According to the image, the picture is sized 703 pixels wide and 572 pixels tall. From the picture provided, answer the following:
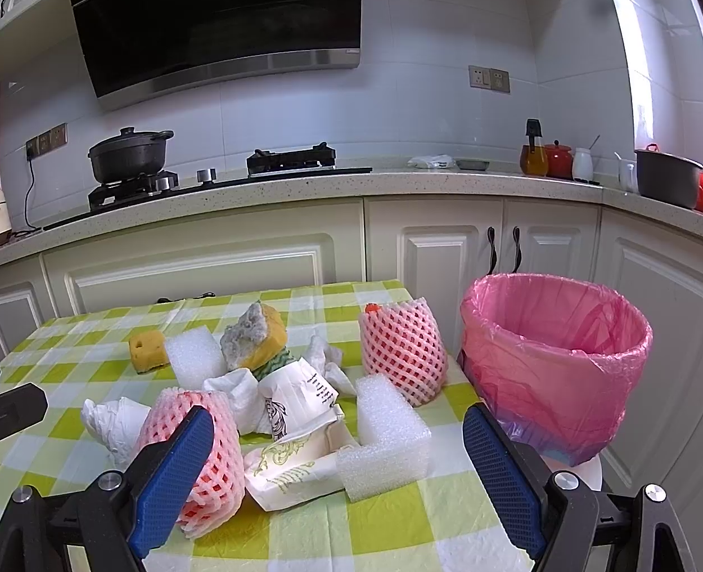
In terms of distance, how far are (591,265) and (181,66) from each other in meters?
1.33

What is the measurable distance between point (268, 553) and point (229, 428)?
9.4 cm

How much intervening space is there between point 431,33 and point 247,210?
1025mm

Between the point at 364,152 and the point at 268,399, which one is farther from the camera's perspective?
the point at 364,152

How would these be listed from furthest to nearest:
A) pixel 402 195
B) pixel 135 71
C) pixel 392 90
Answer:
pixel 392 90 > pixel 135 71 > pixel 402 195

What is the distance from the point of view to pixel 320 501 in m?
0.22

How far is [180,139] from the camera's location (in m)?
1.05

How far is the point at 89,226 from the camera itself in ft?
1.79

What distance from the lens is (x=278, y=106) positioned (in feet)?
3.47

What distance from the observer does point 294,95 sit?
1.05m

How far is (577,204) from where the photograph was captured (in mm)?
680

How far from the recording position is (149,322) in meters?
0.54

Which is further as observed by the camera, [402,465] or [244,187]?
[244,187]

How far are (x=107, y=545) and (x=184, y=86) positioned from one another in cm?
127.1

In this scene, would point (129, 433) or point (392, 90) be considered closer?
point (129, 433)

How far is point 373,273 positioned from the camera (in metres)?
0.69

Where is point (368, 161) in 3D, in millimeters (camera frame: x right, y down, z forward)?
(59, -429, 1145)

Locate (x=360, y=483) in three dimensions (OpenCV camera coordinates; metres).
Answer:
(0.007, 0.135, 0.211)

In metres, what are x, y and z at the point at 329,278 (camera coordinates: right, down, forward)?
(-0.042, -0.015, 0.683)

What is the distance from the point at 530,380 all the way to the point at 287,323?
34.6cm

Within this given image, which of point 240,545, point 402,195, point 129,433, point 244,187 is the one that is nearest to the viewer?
point 240,545

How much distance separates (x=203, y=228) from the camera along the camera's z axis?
61.1 centimetres

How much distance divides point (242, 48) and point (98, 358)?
97.2 centimetres
